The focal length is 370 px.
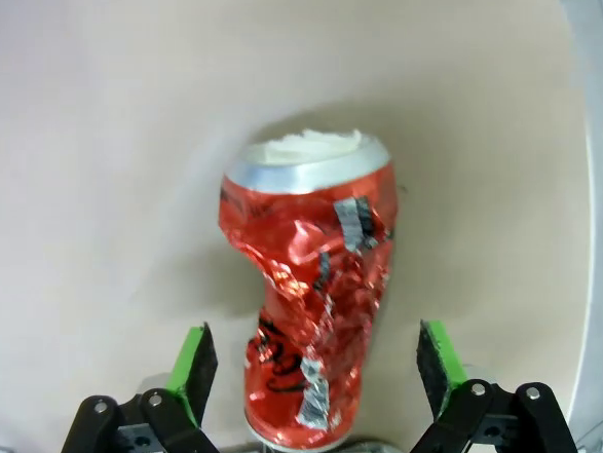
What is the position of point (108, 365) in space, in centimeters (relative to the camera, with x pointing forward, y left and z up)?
(18.9, 11.3, -8.1)

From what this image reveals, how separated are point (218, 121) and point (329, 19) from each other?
5.7 cm

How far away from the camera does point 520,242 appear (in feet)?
0.497

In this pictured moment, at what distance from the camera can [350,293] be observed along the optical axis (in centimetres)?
11.5

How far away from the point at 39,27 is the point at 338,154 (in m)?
0.147

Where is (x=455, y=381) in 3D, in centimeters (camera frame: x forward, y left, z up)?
(9.7, -4.5, -4.5)

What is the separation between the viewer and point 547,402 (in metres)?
0.080

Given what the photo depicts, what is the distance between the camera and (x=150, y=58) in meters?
0.128

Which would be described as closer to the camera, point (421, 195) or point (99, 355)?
point (421, 195)

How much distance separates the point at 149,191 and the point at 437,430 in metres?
0.137

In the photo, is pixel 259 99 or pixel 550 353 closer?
pixel 259 99

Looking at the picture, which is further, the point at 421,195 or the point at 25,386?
the point at 25,386

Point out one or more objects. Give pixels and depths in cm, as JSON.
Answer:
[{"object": "red can", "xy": [311, 328], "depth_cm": 11.9}]

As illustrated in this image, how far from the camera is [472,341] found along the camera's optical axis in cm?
17.2

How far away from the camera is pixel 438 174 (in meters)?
0.142

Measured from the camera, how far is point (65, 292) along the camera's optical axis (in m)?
0.171

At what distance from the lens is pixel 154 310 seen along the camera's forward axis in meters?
0.171

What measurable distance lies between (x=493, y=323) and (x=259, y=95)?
0.502 ft
